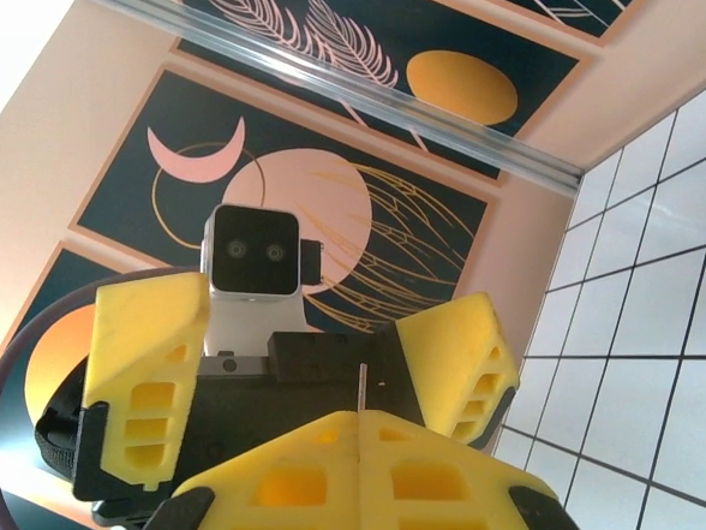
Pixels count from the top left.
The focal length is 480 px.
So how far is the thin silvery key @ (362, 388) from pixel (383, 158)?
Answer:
~65.3 centimeters
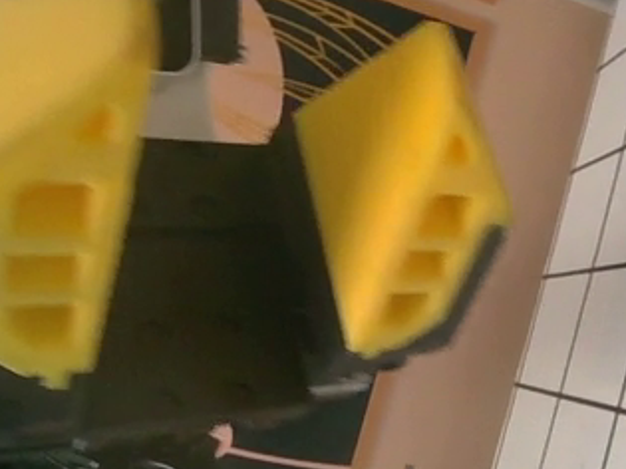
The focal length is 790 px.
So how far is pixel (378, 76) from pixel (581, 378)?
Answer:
~46.3 centimeters
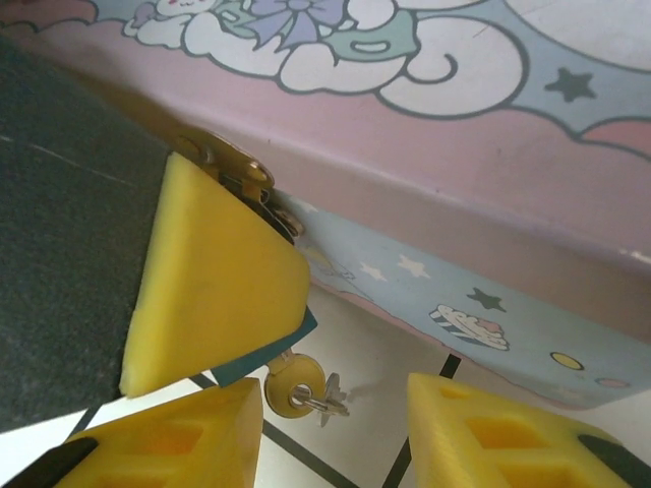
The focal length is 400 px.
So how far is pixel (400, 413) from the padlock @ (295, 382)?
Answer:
~4.9 centimeters
